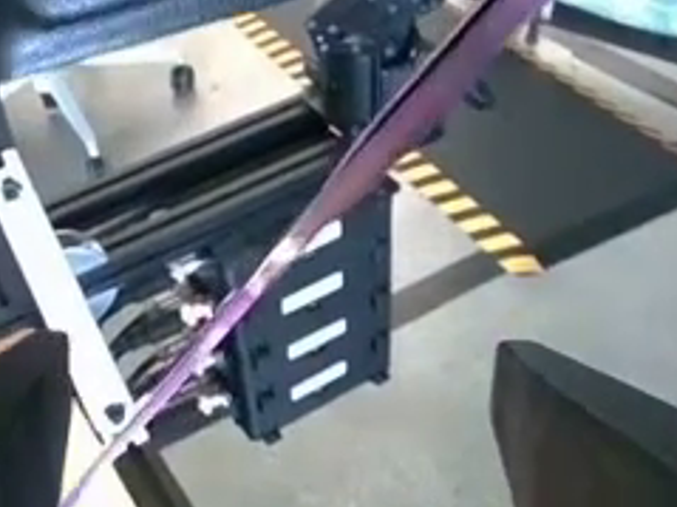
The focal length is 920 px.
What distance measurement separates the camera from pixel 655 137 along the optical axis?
2111 millimetres

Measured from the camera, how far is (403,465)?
1.461 metres

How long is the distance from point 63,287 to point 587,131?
187.5 cm

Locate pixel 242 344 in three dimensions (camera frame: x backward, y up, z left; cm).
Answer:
(-57.9, -5.7, 6.2)

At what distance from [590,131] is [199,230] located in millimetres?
1758

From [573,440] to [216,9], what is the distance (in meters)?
0.053

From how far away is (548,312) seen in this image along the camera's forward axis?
1.714 m

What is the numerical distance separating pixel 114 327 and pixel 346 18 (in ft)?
0.735

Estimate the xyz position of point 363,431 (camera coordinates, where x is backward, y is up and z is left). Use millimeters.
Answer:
(-1516, -288, -35)

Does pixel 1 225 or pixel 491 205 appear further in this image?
pixel 491 205

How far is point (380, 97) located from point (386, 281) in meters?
0.128

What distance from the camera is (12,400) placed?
8.3 centimetres

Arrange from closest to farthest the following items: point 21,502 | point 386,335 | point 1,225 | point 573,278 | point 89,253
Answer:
point 21,502 < point 1,225 < point 89,253 < point 386,335 < point 573,278

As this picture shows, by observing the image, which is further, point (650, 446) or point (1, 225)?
point (1, 225)

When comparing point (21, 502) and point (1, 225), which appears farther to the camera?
point (1, 225)

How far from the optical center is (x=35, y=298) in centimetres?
41.8

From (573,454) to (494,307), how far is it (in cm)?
165.4

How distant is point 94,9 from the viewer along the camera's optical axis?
6.7 cm

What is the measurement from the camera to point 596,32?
94.34 inches

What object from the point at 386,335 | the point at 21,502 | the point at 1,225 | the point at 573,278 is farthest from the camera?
the point at 573,278

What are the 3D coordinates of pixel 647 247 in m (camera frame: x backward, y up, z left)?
(-1.841, 0.013, -0.573)

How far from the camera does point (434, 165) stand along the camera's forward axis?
2.064 m

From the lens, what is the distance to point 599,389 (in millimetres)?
95
